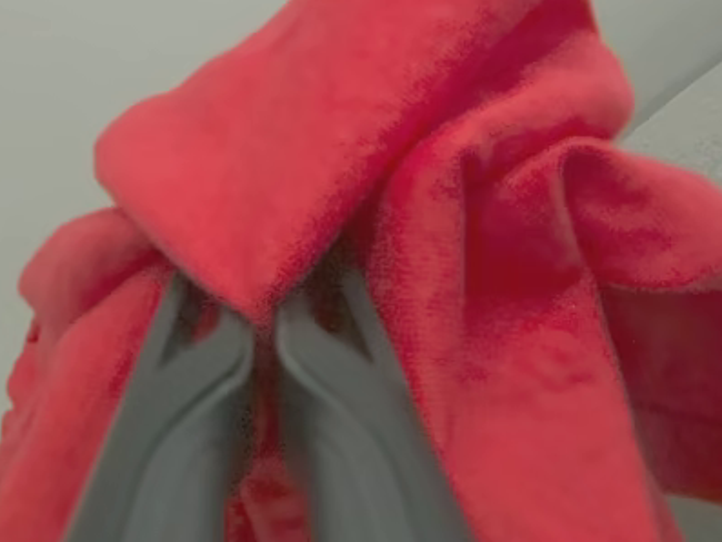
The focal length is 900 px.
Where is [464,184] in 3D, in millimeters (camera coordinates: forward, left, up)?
(100, -12, 10)

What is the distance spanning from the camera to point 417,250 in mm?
95

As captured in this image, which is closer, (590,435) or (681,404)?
(590,435)

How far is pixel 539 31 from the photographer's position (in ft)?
0.362

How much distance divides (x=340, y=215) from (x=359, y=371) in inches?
0.84

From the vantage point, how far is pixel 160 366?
0.082 metres

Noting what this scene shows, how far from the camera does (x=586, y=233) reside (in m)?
0.112

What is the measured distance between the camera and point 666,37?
108.7 centimetres

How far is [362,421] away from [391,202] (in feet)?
0.097

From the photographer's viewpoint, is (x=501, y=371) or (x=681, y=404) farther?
(x=681, y=404)

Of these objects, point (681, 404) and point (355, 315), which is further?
point (681, 404)

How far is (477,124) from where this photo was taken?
3.95 inches

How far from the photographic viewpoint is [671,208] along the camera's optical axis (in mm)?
114

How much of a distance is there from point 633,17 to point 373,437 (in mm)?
1047

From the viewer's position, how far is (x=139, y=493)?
6.8 cm

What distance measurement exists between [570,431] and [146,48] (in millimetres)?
578

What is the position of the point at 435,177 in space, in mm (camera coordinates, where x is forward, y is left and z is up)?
(96, -8, 10)

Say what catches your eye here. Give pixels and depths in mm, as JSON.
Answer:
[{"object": "red garment", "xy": [433, 159], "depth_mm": 97}]
